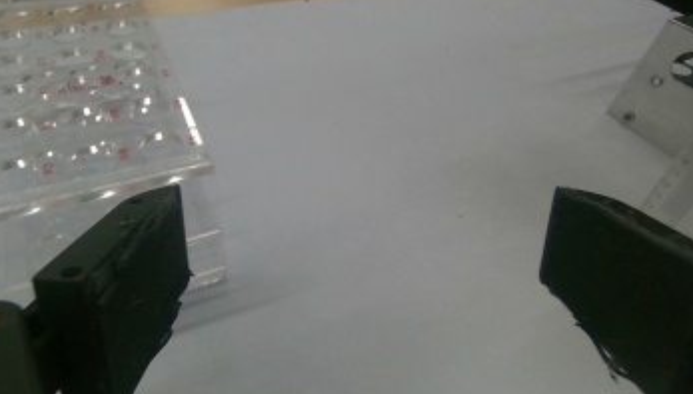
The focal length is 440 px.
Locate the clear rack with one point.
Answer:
(76, 143)

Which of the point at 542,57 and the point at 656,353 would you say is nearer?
the point at 656,353

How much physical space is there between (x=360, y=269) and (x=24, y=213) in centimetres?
14.1

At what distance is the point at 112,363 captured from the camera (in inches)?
2.53

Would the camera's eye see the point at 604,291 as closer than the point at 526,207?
Yes

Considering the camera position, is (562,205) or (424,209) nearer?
(562,205)

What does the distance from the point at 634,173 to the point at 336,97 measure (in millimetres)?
206

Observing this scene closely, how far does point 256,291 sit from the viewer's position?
0.197 meters

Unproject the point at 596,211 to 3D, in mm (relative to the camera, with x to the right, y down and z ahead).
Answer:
(49, 3, 89)

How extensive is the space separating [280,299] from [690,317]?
0.154 metres

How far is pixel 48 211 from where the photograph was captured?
131 mm

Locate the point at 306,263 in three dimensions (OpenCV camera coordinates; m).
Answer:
(-0.020, 0.032, 0.212)

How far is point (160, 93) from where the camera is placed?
0.174 metres

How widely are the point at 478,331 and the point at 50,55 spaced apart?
0.758 feet

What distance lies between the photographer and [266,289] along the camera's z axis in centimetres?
19.9

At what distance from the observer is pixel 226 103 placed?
29.3 cm

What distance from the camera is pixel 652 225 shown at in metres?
0.081

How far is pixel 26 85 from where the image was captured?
0.562ft
